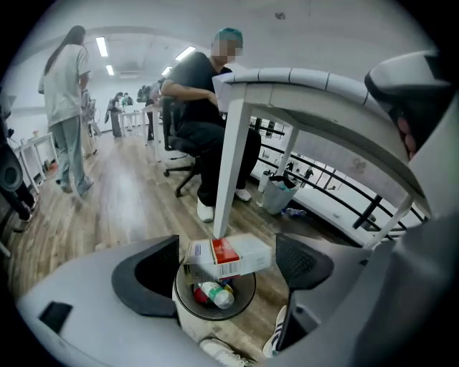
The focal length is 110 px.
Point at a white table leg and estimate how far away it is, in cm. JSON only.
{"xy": [238, 121], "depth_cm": 26.7}
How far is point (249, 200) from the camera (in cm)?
95.9
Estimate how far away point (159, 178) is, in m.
1.02
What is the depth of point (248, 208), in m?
0.87
